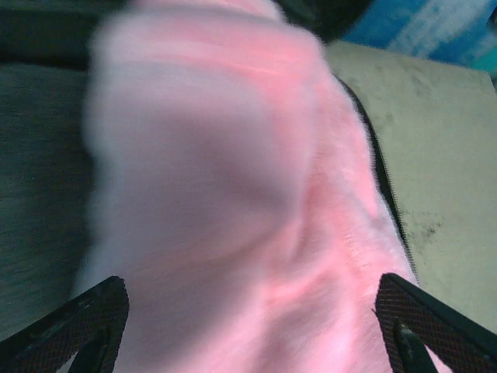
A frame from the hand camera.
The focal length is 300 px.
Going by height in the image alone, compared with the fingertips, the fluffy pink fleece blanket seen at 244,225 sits higher.
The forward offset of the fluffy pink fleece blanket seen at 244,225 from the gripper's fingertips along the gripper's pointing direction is 2.3 inches.
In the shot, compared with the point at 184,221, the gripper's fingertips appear lower.
